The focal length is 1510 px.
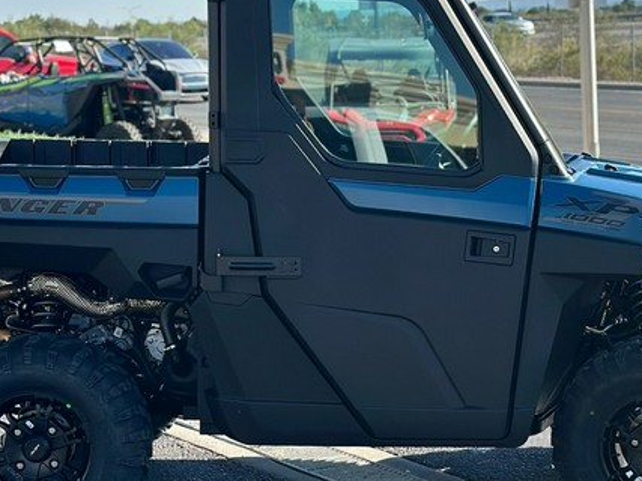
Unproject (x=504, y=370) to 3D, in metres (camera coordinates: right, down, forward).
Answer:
(0.66, 0.47, 5.42)

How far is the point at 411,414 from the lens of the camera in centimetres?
547

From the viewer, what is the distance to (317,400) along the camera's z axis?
552cm

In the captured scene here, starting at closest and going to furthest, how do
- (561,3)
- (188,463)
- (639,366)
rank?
(639,366), (188,463), (561,3)

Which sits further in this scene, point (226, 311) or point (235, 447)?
point (235, 447)

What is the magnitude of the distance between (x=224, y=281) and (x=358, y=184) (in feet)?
1.96

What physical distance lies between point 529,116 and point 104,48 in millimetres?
16088

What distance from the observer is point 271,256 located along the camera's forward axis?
17.7 ft

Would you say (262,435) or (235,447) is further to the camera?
(235,447)

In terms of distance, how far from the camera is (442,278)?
211 inches

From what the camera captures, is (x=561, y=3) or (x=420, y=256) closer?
(x=420, y=256)

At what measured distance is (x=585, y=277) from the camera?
536 cm

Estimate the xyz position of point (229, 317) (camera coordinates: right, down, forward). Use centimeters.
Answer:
(-33, 28, 546)

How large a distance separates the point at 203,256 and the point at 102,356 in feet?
1.83

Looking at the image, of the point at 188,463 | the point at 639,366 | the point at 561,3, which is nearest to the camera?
the point at 639,366

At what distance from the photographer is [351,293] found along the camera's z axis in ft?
17.7

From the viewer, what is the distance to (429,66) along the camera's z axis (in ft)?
17.6

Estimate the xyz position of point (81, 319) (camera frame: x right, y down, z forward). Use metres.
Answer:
(-0.96, 0.32, 6.06)

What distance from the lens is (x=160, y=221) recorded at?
547cm

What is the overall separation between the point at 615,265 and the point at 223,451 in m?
2.42

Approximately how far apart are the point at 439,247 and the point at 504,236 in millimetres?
231

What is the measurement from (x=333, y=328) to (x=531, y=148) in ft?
3.14

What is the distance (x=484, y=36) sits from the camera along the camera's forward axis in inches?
211
